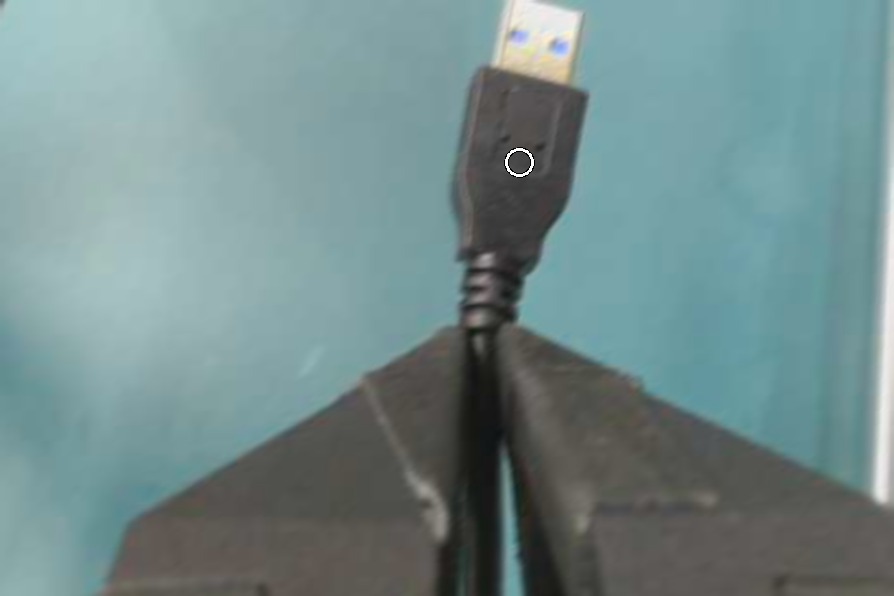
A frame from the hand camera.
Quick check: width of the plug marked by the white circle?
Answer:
0.015 metres
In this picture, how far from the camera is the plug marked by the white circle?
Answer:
0.161 metres
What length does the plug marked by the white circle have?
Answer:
0.046 metres
